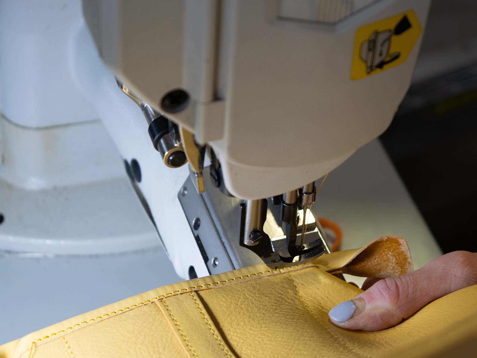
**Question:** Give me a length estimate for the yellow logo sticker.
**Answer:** 3.3 centimeters.

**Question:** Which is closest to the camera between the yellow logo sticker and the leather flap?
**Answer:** The yellow logo sticker.

